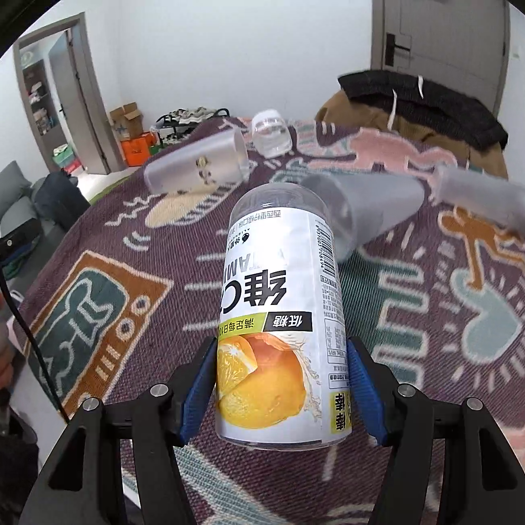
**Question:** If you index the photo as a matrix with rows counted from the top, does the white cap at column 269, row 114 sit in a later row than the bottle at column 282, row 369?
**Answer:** no

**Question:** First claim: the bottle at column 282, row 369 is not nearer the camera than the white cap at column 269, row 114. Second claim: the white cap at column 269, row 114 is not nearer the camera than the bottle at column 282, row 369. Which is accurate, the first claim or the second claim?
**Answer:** the second claim

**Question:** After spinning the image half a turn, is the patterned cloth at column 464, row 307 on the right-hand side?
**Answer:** no

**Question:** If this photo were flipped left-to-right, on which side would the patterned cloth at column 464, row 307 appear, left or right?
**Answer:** left

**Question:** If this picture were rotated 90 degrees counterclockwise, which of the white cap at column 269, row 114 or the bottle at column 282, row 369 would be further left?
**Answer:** the white cap

